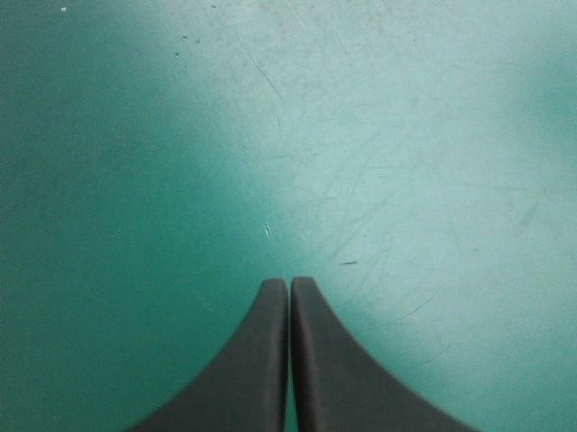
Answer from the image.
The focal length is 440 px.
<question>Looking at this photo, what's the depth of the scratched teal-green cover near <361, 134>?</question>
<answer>about 10.4in</answer>
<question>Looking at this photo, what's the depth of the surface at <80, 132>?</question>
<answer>about 11.5in</answer>
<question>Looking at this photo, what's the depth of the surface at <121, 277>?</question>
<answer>about 10.4in</answer>
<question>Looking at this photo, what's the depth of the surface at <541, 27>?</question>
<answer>about 10.3in</answer>
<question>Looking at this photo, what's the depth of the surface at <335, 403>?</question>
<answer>about 2.5in</answer>
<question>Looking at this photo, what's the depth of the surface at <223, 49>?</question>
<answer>about 11.5in</answer>
